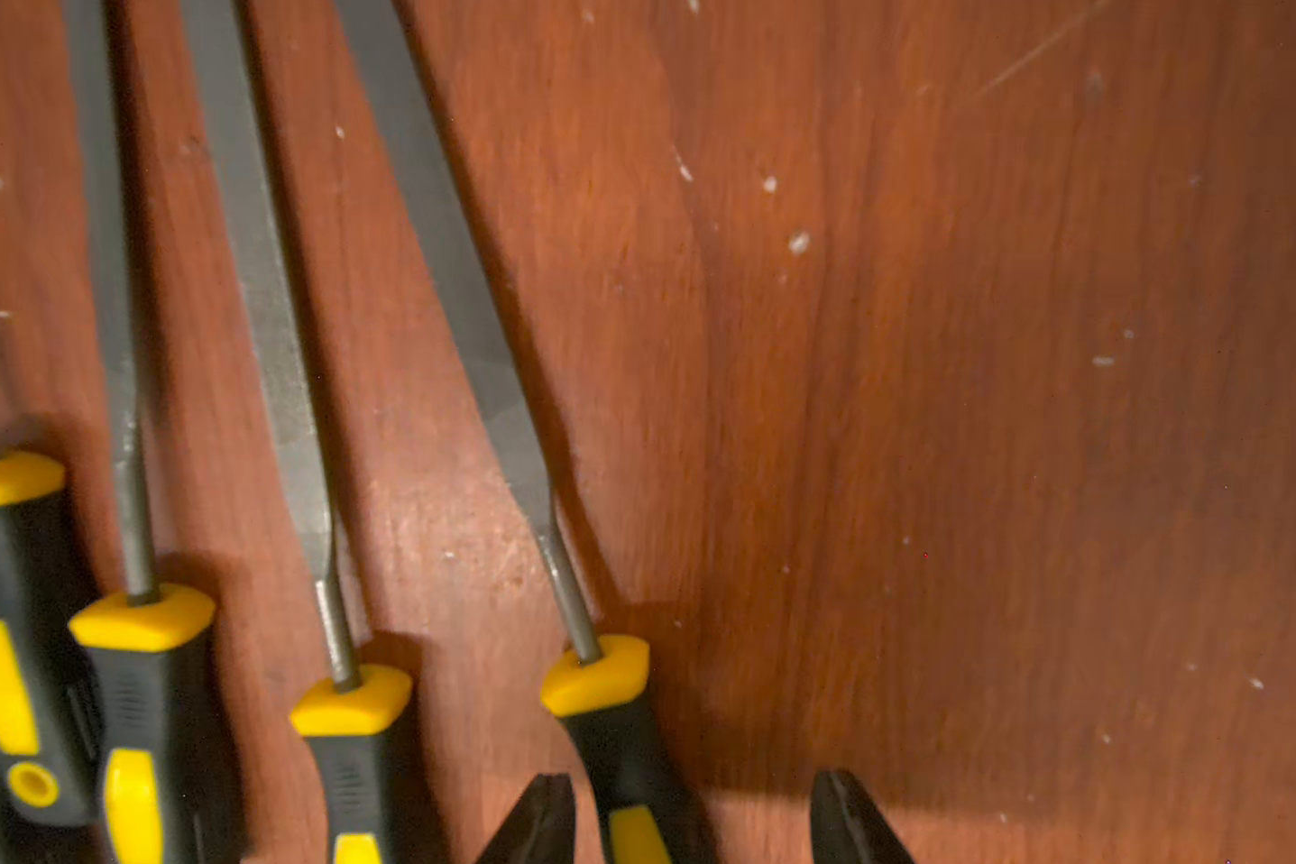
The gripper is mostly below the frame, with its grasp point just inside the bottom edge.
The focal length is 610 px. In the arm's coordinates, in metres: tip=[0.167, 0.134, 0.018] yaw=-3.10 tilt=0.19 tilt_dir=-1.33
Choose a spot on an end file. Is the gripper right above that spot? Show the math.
End file: at (512, 432)
Spot straight below the gripper: (709, 757)
Gap right in the picture ~ -0.029 m
Gap up in the picture ~ 0.055 m
Picture right, in the arm's axes = (cos(yaw), sin(yaw)) = (cos(-3.10), sin(-3.10)) = (-0.999, -0.042)
Picture up, in the arm's axes = (-sin(yaw), cos(yaw)) = (0.042, -0.999)
Move = gap right * picture right + gap up * picture up = -0.029 * (-0.999, -0.042) + 0.055 * (0.042, -0.999) = (0.031, -0.054) m
Target = tip + move = (0.167, 0.134) + (0.031, -0.054) = (0.198, 0.080) m
Length of the move = sqrt(0.031**2 + (-0.054)**2) = 0.062 m
Lined up (within 0.02 m)? 0.062 >= 0.02, so no
